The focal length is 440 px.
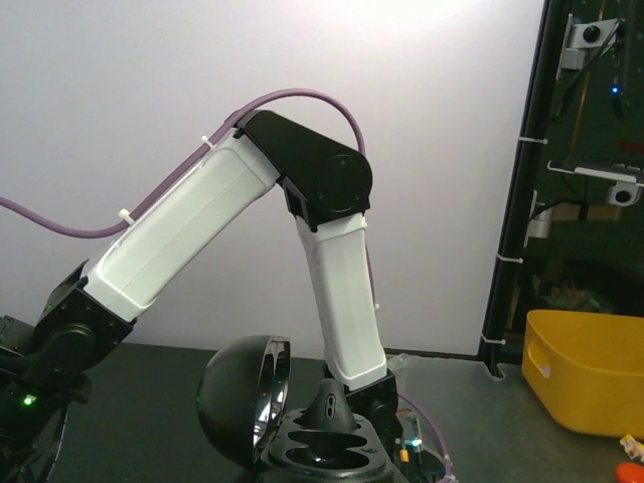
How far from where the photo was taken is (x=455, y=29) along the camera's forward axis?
701mm

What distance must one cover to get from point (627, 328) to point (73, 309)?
87.9 centimetres

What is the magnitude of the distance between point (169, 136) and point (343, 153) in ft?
1.611

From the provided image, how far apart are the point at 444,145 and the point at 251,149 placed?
0.485m

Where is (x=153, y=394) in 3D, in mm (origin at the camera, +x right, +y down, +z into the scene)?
(-256, 233, 658)

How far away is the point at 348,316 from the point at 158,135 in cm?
51.2

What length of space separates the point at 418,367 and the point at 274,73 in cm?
57.1

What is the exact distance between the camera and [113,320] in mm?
347

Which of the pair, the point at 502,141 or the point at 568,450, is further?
the point at 502,141

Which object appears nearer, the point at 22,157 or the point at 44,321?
the point at 44,321

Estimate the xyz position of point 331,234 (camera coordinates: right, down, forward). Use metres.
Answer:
(0.009, -0.006, 0.406)

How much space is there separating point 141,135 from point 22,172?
9.19 inches

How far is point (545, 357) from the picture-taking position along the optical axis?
680 millimetres

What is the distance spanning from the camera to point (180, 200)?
355 mm

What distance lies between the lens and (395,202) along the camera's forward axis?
78.0cm

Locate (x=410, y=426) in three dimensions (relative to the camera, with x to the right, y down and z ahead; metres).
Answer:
(0.123, 0.257, 0.606)

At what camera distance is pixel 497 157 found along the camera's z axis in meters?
0.754

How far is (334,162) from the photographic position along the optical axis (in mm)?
372

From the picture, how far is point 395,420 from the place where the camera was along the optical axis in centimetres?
49.0

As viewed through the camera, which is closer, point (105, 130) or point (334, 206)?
point (334, 206)

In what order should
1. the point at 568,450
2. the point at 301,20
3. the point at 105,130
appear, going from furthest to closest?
1. the point at 105,130
2. the point at 301,20
3. the point at 568,450

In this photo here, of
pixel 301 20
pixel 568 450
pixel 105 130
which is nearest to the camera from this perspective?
pixel 568 450

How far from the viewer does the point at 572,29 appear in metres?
0.673
